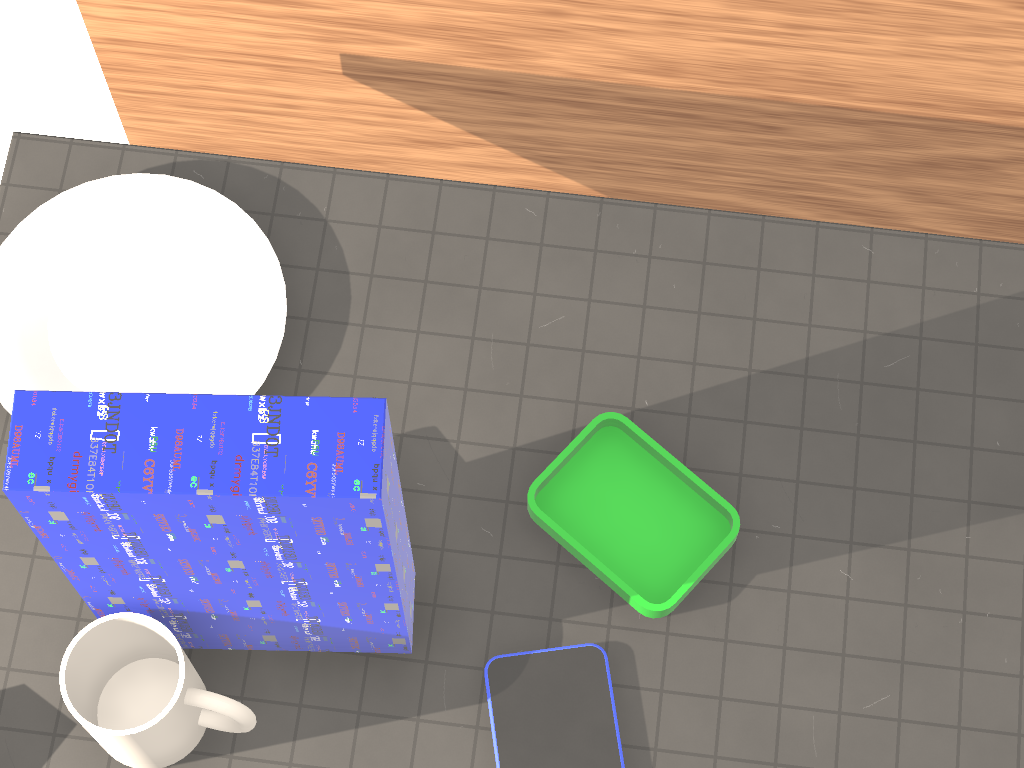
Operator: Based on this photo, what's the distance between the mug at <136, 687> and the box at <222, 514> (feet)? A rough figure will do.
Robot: I get 1 foot.
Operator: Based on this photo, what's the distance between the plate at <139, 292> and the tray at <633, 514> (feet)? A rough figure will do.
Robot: I get 1 foot.
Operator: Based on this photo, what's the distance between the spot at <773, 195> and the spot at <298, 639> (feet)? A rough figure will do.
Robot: I get 2 feet.
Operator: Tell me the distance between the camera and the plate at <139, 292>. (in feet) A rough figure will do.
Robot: I'd estimate 4 feet.
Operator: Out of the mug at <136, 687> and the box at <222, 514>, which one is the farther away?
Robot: the mug
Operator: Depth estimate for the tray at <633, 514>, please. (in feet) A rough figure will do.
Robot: It's 4 feet away.
